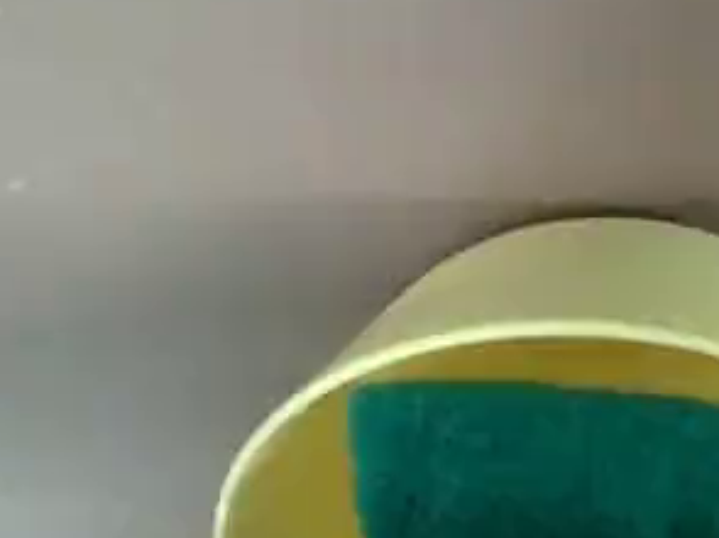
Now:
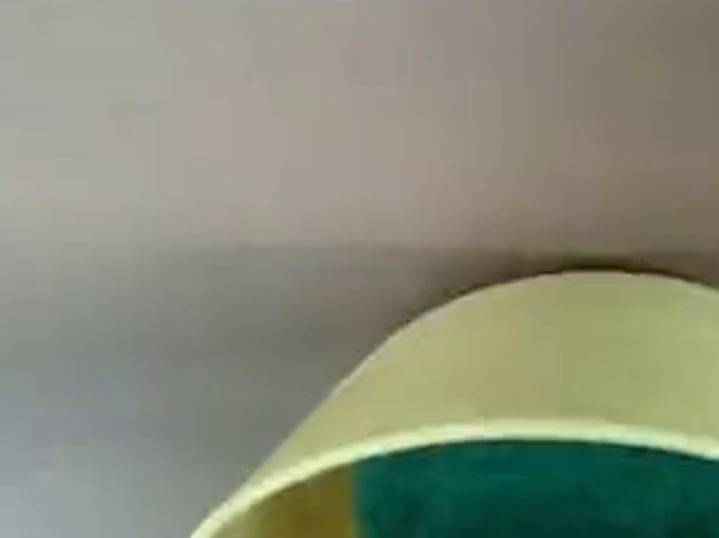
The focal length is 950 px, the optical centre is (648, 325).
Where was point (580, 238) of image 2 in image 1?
[596, 191]
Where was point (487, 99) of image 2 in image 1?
[516, 65]
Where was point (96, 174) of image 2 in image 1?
[170, 135]
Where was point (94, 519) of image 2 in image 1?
[148, 461]
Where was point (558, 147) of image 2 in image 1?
[577, 109]
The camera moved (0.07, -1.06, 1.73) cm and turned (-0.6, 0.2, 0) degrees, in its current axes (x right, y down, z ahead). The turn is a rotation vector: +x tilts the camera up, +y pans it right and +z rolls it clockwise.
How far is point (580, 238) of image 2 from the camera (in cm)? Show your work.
Same point in image 1: (596, 191)
Lens distortion: small
With the camera's turn undone = (596, 191) rotated by (0.6, -0.2, 0) degrees = (593, 181)
Disparity in y = 181 - 238 = -57 px
Pixels from centre = 181 - 325 = -144 px
Depth = (focal length · move down - pixels from centre · move ahead) / disparity = (950 · (-1.06) - (-144) · 1.73) / (-57) = (-1007 - (-249.12)) / (-57) = -757.88 / (-57) = 13.3 cm
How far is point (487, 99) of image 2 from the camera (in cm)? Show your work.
Same point in image 1: (516, 65)
Lens distortion: small
With the camera's turn undone = (516, 65) rotated by (0.6, -0.2, 0) degrees = (512, 54)
Disparity in y = 54 - 99 = -45 px
Pixels from centre = 54 - 325 = -271 px
Depth = (focal length · move down - pixels from centre · move ahead) / disparity = (950 · (-1.06) - (-271) · 1.73) / (-45) = (-1007 - (-468.83)) / (-45) = -538.17 / (-45) = 12.0 cm
